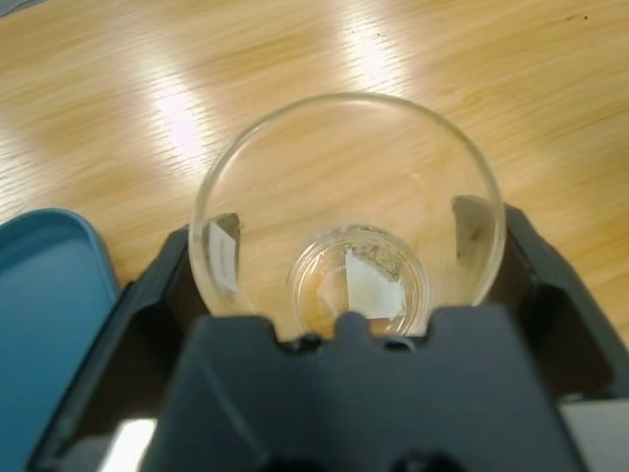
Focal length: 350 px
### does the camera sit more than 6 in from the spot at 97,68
Yes

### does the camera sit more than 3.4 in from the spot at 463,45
Yes

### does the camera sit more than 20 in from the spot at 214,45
No

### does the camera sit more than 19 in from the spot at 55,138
No

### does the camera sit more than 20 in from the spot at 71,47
No

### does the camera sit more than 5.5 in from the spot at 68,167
Yes

